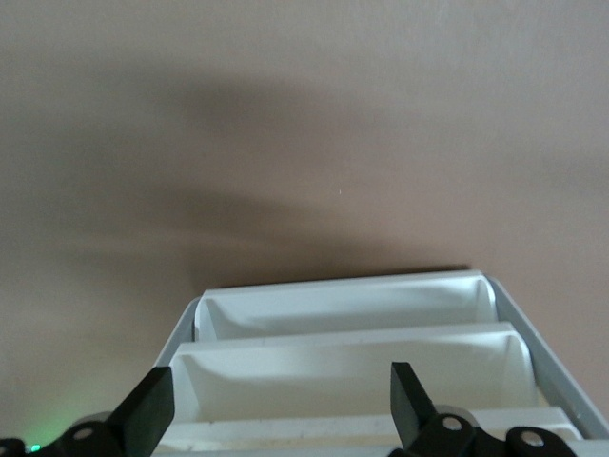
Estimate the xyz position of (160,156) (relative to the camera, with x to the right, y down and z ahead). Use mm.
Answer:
(-120, -62, 300)

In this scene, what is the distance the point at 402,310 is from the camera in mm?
332

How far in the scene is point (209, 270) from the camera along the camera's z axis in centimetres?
34.8

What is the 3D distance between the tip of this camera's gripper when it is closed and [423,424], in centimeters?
7.0

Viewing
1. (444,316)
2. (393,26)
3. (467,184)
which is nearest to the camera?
(393,26)

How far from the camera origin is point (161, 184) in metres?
0.311

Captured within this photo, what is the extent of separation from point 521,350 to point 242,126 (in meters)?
0.264

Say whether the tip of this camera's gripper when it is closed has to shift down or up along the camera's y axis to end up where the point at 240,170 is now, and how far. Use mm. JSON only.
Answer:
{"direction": "up", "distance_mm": 113}

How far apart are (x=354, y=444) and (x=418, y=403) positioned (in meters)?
0.119

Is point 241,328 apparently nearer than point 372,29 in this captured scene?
No

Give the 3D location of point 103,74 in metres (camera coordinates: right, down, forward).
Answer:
(-0.152, -0.118, 0.273)

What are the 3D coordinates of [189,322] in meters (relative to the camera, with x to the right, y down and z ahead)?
(-0.107, 0.081, 0.334)

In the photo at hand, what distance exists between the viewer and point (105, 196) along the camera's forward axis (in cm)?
31.7

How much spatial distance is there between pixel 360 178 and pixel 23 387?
455mm

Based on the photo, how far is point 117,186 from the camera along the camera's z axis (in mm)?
312

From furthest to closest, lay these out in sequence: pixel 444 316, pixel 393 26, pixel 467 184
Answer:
1. pixel 444 316
2. pixel 467 184
3. pixel 393 26

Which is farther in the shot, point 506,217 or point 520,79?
point 506,217

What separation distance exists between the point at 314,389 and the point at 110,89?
27.9 centimetres

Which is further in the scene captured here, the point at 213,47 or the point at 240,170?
the point at 240,170

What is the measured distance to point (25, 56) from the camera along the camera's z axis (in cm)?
26.9

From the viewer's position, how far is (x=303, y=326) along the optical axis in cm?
34.4

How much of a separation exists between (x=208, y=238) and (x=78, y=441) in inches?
9.43

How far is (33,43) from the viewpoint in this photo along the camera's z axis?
26.5 centimetres

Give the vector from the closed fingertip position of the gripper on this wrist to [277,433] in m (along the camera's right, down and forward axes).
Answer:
(-0.008, 0.060, 0.058)

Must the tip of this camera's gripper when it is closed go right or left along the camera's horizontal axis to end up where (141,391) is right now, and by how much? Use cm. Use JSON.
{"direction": "left", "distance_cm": 4.8}

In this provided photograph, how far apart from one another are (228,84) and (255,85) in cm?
2.0

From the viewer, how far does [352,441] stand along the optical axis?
215mm
